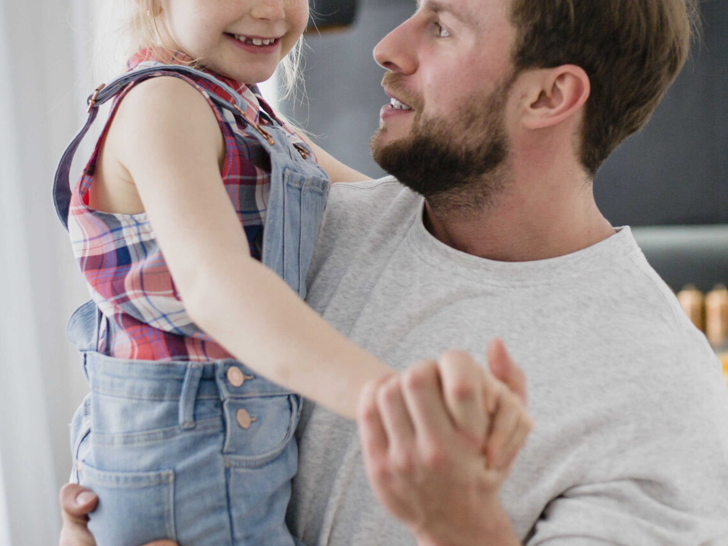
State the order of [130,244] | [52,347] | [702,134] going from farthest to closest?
1. [702,134]
2. [52,347]
3. [130,244]

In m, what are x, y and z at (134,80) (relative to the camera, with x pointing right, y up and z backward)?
(-0.21, 0.18, -1.09)

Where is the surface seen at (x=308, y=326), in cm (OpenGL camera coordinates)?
(-4, -4, -87)

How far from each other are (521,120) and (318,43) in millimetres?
4754

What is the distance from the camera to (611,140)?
50.7 inches

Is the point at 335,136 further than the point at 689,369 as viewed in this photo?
Yes

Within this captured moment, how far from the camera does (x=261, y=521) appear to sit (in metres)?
1.07

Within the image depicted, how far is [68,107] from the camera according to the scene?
3617 millimetres

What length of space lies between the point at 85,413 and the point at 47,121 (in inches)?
101

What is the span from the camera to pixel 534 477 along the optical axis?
3.49 ft

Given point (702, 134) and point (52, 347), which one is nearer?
point (52, 347)

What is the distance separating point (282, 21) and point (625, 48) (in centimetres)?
35

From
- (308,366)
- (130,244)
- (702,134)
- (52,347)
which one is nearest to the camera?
(308,366)

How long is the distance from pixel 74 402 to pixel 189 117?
2846mm

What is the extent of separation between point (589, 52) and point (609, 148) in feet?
0.43

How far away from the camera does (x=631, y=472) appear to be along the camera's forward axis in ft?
3.33

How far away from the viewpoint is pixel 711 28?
16.9 ft

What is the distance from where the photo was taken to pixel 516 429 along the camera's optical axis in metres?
0.78

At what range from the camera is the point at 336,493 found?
3.66ft

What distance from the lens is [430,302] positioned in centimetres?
117

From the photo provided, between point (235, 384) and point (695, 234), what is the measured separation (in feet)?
15.6

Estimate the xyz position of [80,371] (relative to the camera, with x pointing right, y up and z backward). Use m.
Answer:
(-0.88, -0.31, -3.72)

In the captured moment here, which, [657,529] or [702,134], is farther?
[702,134]
